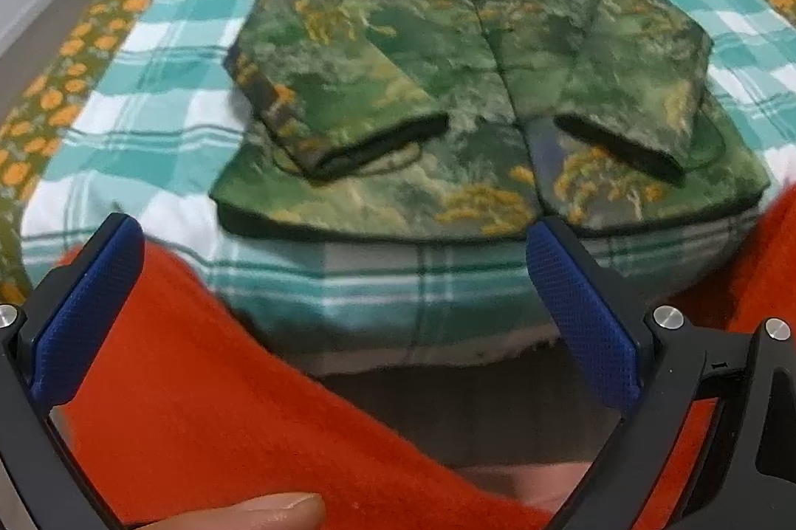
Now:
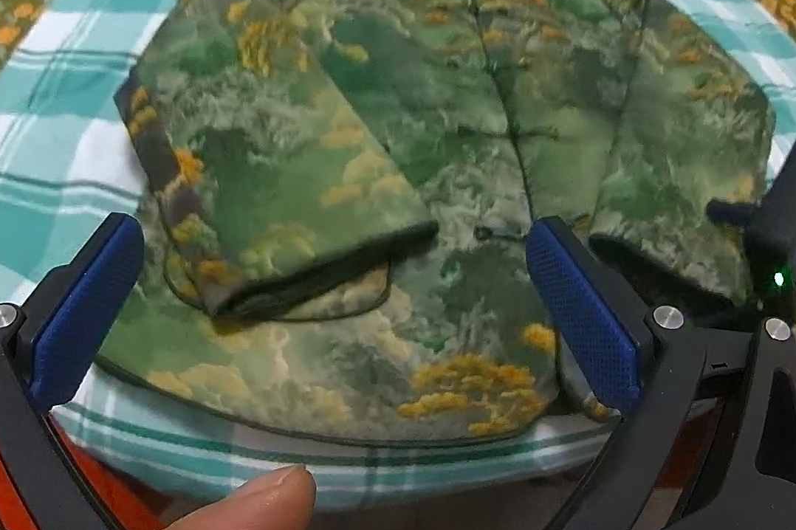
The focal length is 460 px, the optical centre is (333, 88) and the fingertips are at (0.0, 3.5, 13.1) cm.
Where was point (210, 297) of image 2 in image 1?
[308, 161]
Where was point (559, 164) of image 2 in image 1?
[533, 82]
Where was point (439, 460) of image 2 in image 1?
[467, 269]
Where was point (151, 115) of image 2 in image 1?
[254, 69]
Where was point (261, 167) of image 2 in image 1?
[332, 92]
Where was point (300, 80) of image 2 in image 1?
[351, 45]
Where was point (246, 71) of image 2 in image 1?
[314, 42]
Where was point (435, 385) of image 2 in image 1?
[456, 204]
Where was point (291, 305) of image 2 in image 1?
[360, 165]
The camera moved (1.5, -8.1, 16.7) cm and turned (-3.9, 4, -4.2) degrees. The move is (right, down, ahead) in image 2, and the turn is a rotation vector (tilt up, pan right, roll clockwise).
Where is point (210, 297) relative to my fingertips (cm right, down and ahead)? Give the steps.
In image 1: (308, 161)
Lens distortion: too large to triangulate
Depth ≈ 22.6 cm
Right of the camera ≈ -6.7 cm
Down from the camera ≈ 11.4 cm
Offset = (right, down, depth) - fingertips = (-6.7, 11.4, 22.6) - (0.0, 3.5, 13.1) = (-6.7, 7.9, 9.5) cm
Between the fingers? no
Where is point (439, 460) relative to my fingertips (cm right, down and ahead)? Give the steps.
In image 1: (467, 269)
Lens distortion: too large to triangulate
Depth ≈ 19.3 cm
Right of the camera ≈ 6.1 cm
Down from the camera ≈ 21.2 cm
Offset = (right, down, depth) - fingertips = (6.1, 21.2, 19.3) - (0.0, 3.5, 13.1) = (6.1, 17.7, 6.2) cm
Between the fingers? no
